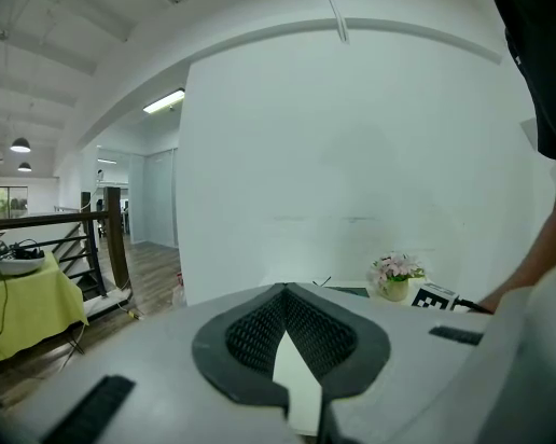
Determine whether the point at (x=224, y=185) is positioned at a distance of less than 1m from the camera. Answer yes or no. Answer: yes
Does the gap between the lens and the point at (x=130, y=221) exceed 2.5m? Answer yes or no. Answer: yes
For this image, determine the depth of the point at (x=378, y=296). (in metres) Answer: approximately 0.574m
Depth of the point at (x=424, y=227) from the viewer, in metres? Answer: approximately 0.591m
